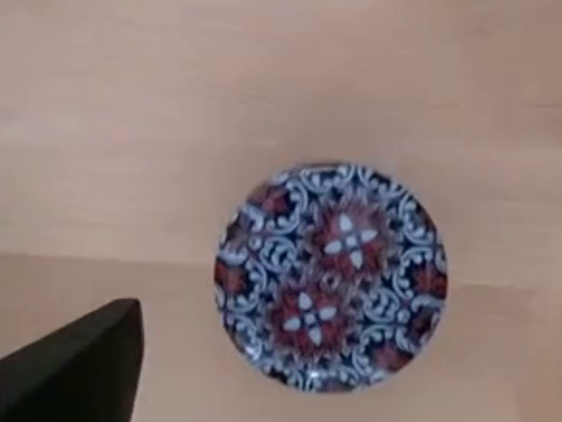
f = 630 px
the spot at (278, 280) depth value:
6.3 inches
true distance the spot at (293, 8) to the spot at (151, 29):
1.8 inches
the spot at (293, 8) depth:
7.7 inches
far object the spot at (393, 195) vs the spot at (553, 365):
the spot at (553, 365)
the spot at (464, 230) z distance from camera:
7.9 inches
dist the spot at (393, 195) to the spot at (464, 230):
2.0 inches
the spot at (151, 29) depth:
7.7 inches
